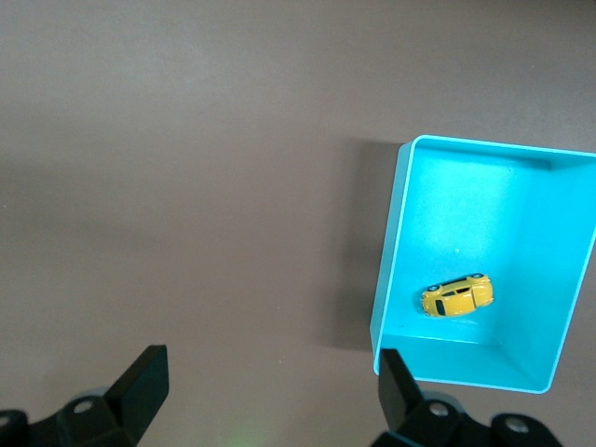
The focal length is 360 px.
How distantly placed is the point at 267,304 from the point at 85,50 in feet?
1.50

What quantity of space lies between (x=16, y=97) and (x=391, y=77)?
0.54 metres

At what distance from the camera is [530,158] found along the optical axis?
0.50 metres

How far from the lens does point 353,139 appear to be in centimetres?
51.8

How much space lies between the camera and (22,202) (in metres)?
0.55

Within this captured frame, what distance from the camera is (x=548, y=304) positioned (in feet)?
1.53

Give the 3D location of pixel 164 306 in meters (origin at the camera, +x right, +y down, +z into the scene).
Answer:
(-0.221, 0.133, 0.584)

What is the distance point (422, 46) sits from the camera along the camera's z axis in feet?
1.60

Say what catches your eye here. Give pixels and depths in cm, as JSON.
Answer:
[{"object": "bin", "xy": [391, 261], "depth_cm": 44.5}]

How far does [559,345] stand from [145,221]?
23.10 inches

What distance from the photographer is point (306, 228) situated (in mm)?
548

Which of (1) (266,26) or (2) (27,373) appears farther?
(2) (27,373)

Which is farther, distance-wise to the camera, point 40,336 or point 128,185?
point 40,336

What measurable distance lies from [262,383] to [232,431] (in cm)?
11.4

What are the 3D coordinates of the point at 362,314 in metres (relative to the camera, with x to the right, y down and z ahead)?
(0.100, 0.143, 0.575)

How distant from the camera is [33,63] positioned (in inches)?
20.06

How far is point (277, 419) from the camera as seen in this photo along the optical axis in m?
0.62

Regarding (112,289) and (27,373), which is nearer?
(112,289)
